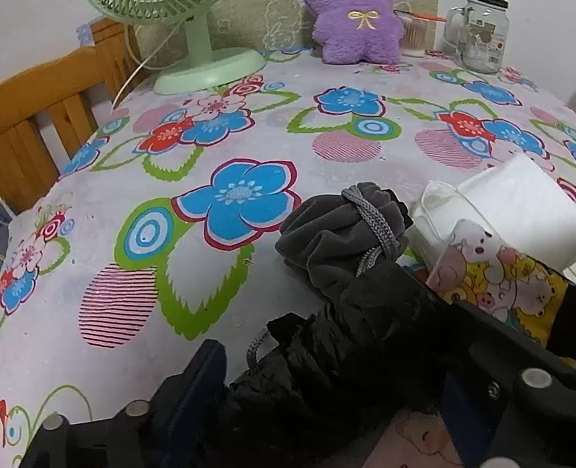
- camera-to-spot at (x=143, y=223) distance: 204 mm.
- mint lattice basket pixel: Not in the image.
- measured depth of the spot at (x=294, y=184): 214 mm.
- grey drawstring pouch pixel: (x=345, y=230)
